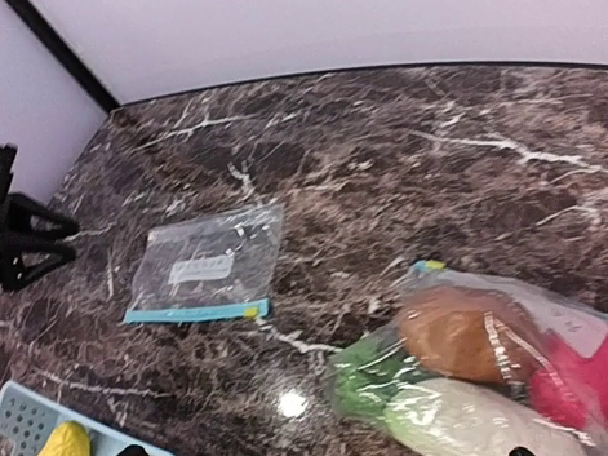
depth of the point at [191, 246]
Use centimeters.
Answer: The depth is 51.1 centimeters.
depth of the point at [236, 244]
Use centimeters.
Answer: The depth is 47.9 centimeters.
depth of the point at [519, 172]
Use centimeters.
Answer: The depth is 37.9 centimeters.
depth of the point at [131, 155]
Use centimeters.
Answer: The depth is 71.9 centimeters.
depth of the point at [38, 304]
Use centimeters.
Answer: The depth is 60.6 centimeters.
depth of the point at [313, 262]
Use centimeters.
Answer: The depth is 42.1 centimeters.
